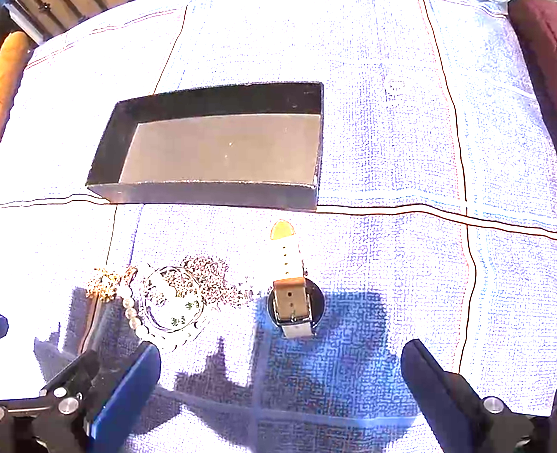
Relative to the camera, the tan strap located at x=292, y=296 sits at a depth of 16 cm.
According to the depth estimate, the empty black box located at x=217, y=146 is 26 cm from the camera.
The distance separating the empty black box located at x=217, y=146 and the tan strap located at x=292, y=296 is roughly 16 cm.
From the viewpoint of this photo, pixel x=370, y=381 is 18 cm away.
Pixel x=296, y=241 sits 18 cm from the camera.
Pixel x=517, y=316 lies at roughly 17 cm from the camera.
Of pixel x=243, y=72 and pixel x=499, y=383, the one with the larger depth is pixel x=243, y=72.
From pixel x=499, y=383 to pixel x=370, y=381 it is 11 cm.
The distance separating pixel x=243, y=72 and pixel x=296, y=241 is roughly 21 cm.
